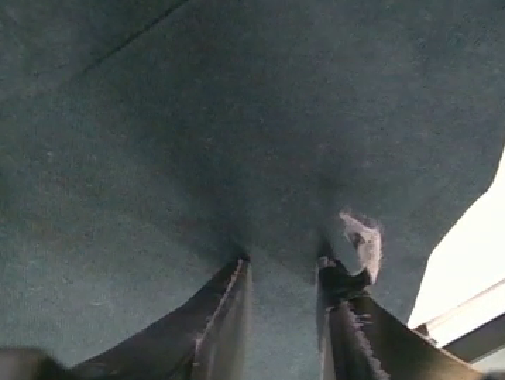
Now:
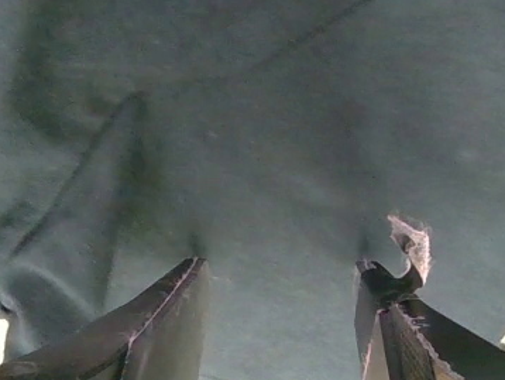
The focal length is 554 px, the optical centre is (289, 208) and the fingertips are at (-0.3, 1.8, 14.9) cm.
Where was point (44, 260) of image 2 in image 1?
out of view
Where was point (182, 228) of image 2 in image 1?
[43, 255]
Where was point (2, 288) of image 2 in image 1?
out of view
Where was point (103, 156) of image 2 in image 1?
out of view
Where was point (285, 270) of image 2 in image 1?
[166, 286]
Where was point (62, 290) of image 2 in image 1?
out of view
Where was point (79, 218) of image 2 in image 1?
out of view
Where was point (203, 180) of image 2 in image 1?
[53, 202]
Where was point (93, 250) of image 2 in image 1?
out of view
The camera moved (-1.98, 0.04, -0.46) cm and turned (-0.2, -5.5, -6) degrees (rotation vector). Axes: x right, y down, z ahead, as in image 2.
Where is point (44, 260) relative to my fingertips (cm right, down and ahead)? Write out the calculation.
Match in image 1: out of view, so can't triangulate
Estimated depth ≈ 14.1 cm
Right of the camera = (x - centre x) * depth / focal length = (44 - 289) * 14.1 / 554 = -6.2 cm
Down from the camera = (y - centre y) * depth / focal length = (260 - 208) * 14.1 / 554 = 1.3 cm
Offset = (right, down, depth) - fingertips = (-6.2, 1.3, 14.1) - (-0.3, 1.8, 14.9) = (-5.9, -0.5, -0.8) cm
Would closing now pinch that exact spot? no
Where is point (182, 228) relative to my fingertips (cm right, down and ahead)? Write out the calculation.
Match in image 1: (43, 255)
Lens distortion: small
Corrected for the turn = (43, 255) rotated by (0.2, 5.5, 6) degrees = (101, 229)
Disparity in x = 101 - 182 = -81 px
Pixels from centre = 101 - 289 = -188 px
Depth = (focal length * move right - pixels from centre * move ahead) / disparity = (554 * (-1.98) - (-188) * (-0.46)) / (-81) = (-1096.92 - 86.48) / (-81) = -1183.4 / (-81) = 14.6 cm
Right of the camera = (x - centre x) * depth / focal length = (182 - 289) * 14.6 / 554 = -2.8 cm
Down from the camera = (y - centre y) * depth / focal length = (228 - 208) * 14.6 / 554 = 0.5 cm
Offset = (right, down, depth) - fingertips = (-2.8, 0.5, 14.6) - (-0.3, 1.8, 14.9) = (-2.5, -1.3, -0.3) cm
Would closing now pinch that exact spot? maybe
